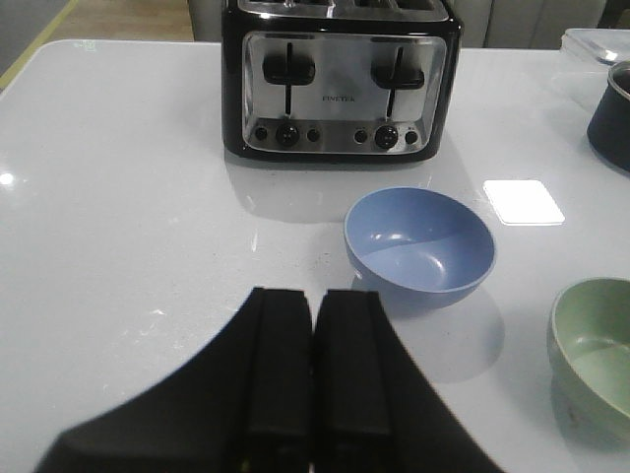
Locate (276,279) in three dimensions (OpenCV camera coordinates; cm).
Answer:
(-3.7, 6.1, 45.4)

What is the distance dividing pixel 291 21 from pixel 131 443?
47.7cm

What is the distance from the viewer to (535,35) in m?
1.372

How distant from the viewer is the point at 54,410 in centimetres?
35.1

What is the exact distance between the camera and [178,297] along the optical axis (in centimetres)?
43.3

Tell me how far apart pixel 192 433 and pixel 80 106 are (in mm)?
698

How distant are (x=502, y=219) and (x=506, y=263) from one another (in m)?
0.070

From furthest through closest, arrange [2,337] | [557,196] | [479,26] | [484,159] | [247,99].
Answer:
[479,26]
[484,159]
[557,196]
[247,99]
[2,337]

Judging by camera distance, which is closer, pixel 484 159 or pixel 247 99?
pixel 247 99

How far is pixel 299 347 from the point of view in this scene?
9.2 centimetres

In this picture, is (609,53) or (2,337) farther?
(609,53)

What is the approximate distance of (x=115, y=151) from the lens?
595 millimetres

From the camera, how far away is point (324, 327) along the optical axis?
0.101 metres

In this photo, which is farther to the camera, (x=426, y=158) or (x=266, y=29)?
(x=426, y=158)

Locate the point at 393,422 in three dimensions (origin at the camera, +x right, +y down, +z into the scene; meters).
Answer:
(0.012, 0.031, 0.073)

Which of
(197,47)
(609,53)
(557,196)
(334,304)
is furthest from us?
(197,47)

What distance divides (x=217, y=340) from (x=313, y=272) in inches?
14.83

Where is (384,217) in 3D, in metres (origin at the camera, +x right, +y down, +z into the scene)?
(0.069, 0.003, 0.483)

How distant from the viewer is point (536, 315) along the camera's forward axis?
1.460 ft

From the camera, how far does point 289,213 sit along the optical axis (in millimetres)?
528

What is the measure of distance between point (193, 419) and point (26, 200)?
0.537 m

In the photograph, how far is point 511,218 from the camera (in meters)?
0.547

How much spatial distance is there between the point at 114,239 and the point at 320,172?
24.3 centimetres
